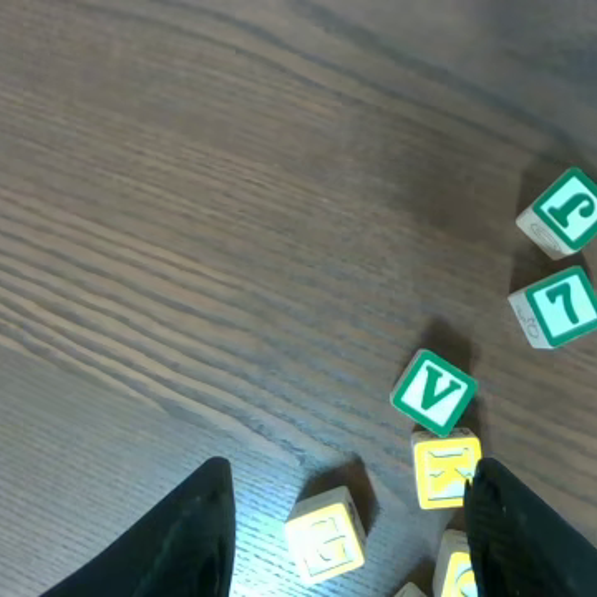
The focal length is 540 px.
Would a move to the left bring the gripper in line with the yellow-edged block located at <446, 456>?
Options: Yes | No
No
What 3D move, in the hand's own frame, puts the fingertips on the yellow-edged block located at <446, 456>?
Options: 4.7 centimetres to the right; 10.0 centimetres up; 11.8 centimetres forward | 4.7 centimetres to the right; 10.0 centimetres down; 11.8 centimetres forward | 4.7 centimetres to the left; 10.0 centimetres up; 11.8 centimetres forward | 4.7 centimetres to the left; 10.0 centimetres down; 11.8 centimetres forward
4.7 centimetres to the right; 10.0 centimetres down; 11.8 centimetres forward
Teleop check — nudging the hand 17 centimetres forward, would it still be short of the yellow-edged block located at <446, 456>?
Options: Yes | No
No
